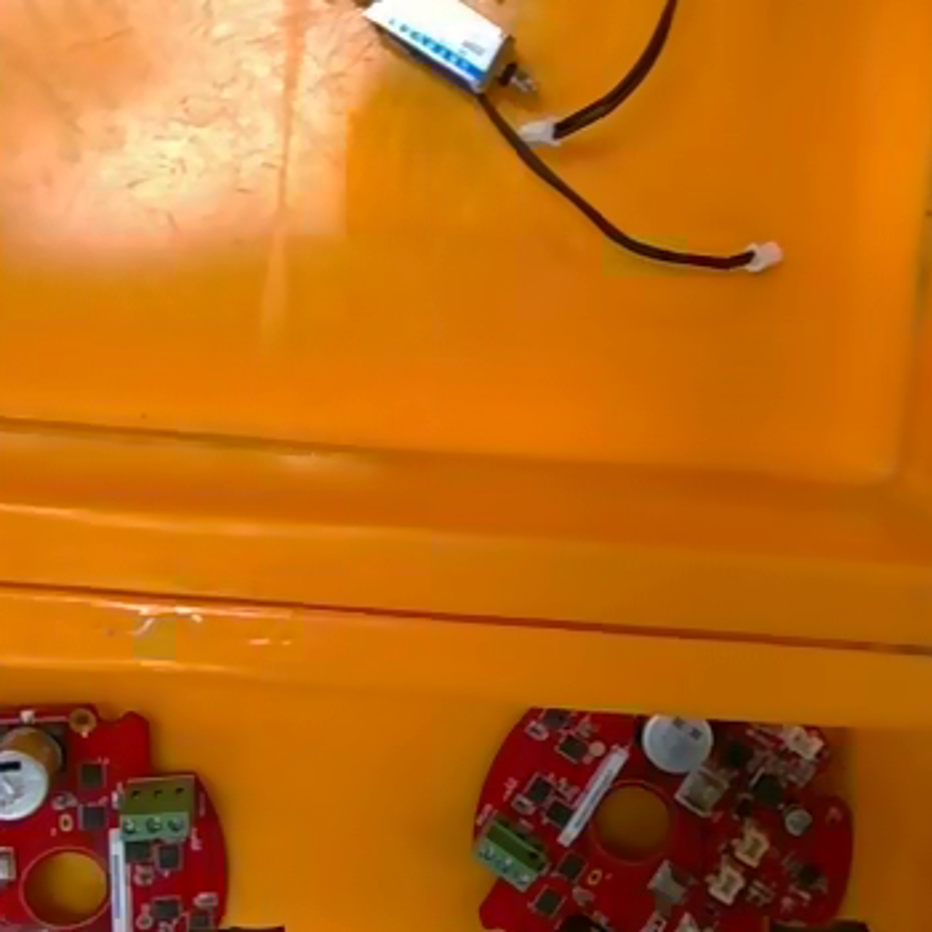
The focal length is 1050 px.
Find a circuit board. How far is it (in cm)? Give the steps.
Position in the image: (746, 837)
Edge pixels: (482, 861), (846, 888)
Size in pixels = sqrt((846 - 482)**2 + (888 - 861)**2) = 365 px
Actual size ~ 8.9 cm
Depth = focal length * actual size / size in pixels = 1050 * 8.9 / 365 = 25.6 cm
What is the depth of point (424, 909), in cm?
26.3
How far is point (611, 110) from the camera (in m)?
0.225
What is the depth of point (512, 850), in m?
0.245
